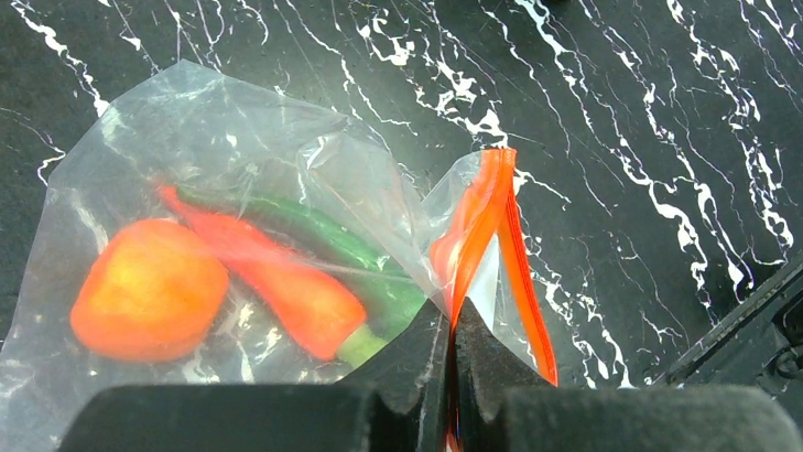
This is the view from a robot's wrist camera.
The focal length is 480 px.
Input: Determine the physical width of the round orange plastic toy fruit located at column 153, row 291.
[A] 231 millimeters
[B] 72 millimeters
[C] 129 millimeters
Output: [B]
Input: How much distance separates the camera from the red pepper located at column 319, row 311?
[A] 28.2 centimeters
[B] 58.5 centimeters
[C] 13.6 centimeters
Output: [A]
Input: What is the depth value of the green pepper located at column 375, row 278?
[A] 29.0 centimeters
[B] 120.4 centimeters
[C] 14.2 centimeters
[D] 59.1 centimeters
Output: [A]
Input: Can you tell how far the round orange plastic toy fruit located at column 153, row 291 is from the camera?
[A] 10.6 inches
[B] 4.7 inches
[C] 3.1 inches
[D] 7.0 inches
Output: [A]
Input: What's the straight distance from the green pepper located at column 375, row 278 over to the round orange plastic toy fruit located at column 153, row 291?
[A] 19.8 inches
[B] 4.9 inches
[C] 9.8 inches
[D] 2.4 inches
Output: [B]
